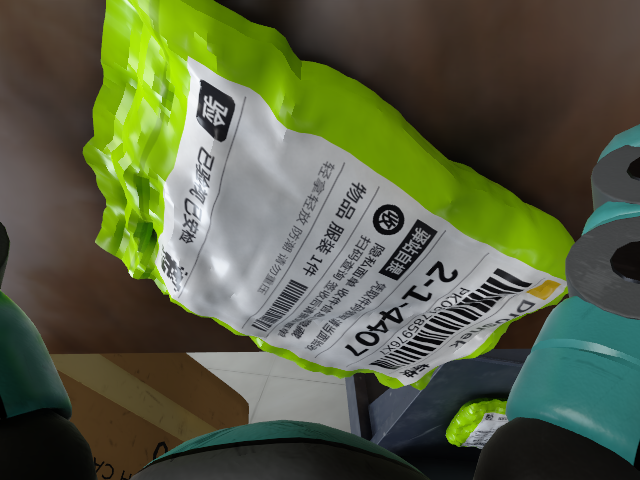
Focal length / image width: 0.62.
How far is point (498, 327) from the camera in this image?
0.158 metres

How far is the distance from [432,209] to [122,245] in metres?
0.111

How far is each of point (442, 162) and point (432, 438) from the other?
0.791m

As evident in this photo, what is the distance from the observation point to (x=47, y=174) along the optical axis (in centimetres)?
14.3

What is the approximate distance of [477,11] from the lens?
0.117 metres

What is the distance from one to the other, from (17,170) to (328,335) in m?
0.125

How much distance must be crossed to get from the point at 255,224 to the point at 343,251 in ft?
0.091

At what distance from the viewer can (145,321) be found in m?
0.194

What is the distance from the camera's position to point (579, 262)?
71 millimetres

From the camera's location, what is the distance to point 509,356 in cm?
63.5

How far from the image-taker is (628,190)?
7.8 centimetres

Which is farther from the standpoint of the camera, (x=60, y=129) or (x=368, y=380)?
(x=368, y=380)

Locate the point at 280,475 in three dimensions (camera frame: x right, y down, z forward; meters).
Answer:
(-0.003, 0.017, 0.028)

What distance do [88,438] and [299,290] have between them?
0.323 metres

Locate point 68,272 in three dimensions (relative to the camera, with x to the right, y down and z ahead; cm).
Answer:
(-10.8, 1.4, 17.2)

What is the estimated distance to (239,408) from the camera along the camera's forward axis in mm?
545

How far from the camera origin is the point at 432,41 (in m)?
0.121

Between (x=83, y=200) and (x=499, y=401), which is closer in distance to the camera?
(x=83, y=200)

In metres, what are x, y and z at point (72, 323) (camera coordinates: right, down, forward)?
(-0.119, 0.040, 0.193)

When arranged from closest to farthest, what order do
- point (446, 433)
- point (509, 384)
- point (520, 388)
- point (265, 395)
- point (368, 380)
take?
point (520, 388) < point (509, 384) < point (446, 433) < point (368, 380) < point (265, 395)

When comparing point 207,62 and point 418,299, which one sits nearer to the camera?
point 207,62

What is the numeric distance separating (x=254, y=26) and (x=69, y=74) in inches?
2.48

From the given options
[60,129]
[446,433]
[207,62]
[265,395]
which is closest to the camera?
[207,62]
